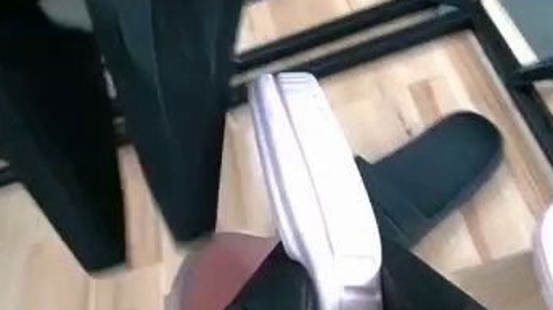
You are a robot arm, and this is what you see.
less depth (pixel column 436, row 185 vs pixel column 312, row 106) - pixel column 312, row 106
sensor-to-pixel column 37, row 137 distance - 13 centimetres
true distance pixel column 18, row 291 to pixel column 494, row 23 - 63 centimetres
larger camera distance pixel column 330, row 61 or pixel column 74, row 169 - pixel column 330, row 61
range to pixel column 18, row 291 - 61 centimetres
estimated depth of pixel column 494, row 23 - 60 centimetres
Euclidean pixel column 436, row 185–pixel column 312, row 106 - 39 centimetres
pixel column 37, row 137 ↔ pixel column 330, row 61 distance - 55 centimetres
